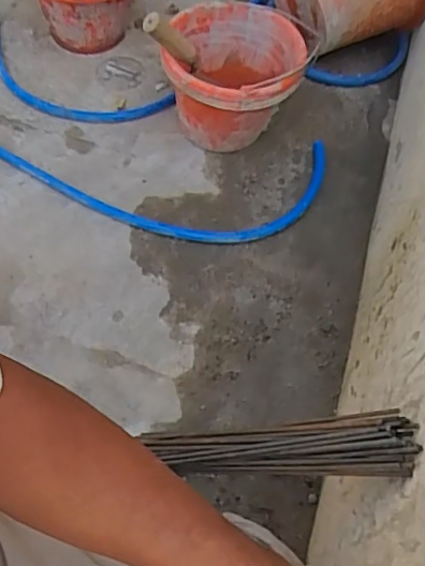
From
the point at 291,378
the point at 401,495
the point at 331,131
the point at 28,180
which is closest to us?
the point at 401,495

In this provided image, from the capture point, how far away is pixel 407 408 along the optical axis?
0.584 meters

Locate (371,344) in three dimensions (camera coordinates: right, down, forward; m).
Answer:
(0.209, 0.082, 0.809)

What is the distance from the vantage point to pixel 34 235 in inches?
39.18

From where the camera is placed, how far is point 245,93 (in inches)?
38.03

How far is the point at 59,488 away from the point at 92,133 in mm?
887

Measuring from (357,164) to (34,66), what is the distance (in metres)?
0.666

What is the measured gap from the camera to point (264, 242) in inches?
40.39

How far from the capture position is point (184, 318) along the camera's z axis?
0.950 metres

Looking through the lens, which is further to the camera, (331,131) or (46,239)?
(331,131)

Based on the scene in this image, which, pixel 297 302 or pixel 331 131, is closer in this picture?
pixel 297 302

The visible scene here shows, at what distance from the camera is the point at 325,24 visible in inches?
46.18

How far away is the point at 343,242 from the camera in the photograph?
1.033 metres

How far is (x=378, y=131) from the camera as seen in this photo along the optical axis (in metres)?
1.199

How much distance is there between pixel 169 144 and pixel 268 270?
0.324 meters

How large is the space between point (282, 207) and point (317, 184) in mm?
82

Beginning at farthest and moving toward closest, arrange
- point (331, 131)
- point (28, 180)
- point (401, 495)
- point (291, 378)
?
point (331, 131) > point (28, 180) > point (291, 378) > point (401, 495)

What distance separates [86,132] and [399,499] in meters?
0.863

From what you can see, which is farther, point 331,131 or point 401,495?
point 331,131

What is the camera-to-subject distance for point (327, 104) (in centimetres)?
121.5

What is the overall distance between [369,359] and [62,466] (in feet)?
1.717

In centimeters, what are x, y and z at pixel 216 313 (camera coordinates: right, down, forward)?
(0.5, 5.0, 95.8)

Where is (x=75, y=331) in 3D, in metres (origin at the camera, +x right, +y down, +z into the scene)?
(-0.214, 0.076, 0.913)
